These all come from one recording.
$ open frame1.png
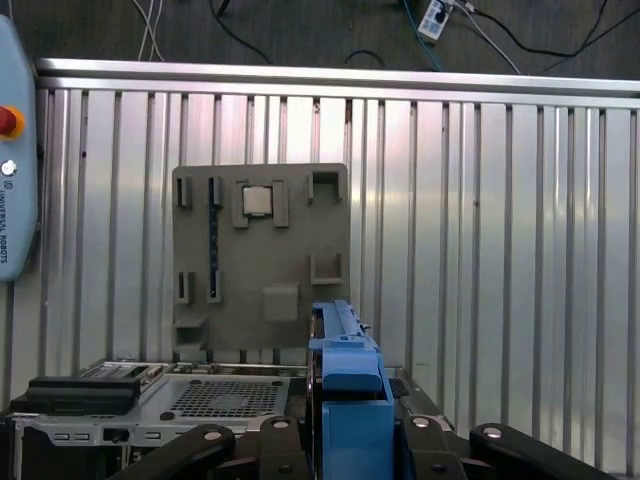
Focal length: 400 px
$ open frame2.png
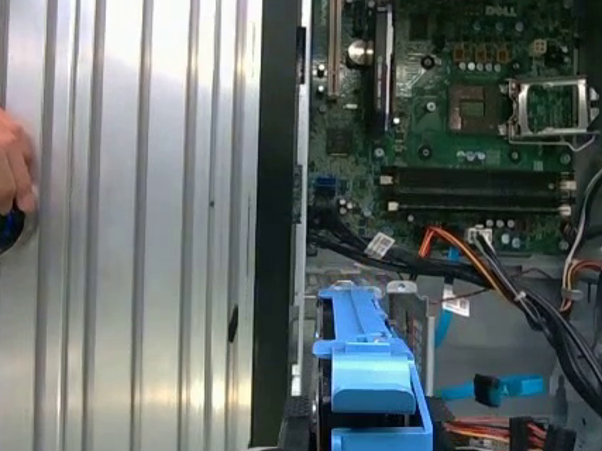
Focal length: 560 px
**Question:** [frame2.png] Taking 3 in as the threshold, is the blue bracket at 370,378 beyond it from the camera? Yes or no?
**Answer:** Yes.

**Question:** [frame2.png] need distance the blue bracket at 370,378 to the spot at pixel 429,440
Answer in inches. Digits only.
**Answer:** 0.7

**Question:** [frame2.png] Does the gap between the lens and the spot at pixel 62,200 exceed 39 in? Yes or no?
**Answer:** No.

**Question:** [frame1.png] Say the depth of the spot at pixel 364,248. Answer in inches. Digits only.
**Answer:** 19.0

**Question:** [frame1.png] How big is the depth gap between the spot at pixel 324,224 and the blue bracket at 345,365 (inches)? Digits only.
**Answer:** 13.6

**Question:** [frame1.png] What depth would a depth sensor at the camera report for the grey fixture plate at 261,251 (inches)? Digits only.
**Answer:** 18.5

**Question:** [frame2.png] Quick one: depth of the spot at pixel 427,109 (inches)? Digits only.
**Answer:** 17.7

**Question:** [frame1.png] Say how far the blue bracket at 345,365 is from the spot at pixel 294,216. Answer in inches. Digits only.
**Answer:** 13.9

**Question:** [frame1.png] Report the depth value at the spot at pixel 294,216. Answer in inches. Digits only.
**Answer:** 18.5

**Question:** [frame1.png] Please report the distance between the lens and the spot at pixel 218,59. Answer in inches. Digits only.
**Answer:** 52.2

